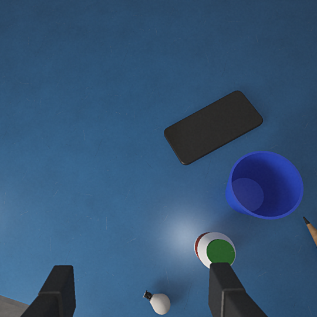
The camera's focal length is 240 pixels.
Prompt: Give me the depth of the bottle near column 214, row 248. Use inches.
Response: 11.1 inches.

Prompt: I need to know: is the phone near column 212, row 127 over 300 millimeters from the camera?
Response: Yes.

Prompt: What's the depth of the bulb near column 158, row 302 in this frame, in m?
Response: 0.338 meters.

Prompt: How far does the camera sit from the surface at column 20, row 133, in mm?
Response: 461 millimeters.

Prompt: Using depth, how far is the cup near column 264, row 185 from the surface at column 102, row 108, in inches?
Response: 12.4 inches.

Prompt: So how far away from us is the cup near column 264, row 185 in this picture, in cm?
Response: 38.6 centimeters.

